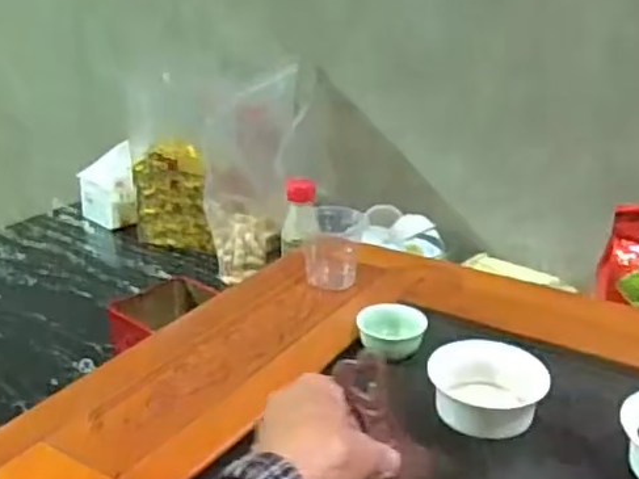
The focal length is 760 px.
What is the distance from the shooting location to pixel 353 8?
922 millimetres

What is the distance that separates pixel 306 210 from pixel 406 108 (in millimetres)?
176

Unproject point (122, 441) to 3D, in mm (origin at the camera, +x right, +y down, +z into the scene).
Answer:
(-132, 136, 505)

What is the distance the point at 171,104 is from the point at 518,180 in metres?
0.468

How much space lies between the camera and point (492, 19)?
33.05 inches

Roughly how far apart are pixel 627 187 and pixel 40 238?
782 mm

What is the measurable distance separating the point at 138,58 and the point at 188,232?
33.5cm

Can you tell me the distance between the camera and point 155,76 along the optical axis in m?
1.010

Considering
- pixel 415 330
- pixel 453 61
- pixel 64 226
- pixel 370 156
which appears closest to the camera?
pixel 415 330

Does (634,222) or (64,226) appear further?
(64,226)

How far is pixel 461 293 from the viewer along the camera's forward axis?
709mm

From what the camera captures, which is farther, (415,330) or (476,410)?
(415,330)

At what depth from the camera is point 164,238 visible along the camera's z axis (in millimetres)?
1034

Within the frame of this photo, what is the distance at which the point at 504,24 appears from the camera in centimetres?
83.4

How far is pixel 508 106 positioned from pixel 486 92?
0.030 metres

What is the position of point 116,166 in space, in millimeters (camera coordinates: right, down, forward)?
(-300, -108, 1103)

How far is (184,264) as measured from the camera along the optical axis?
1.000 metres

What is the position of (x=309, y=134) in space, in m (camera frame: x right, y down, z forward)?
(-0.014, -0.136, 0.978)

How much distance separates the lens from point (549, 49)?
815 mm

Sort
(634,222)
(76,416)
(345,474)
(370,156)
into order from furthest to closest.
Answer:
(370,156) → (634,222) → (76,416) → (345,474)

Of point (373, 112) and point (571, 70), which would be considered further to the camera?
point (373, 112)

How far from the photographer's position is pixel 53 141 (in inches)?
52.85

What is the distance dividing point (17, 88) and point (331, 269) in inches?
33.80
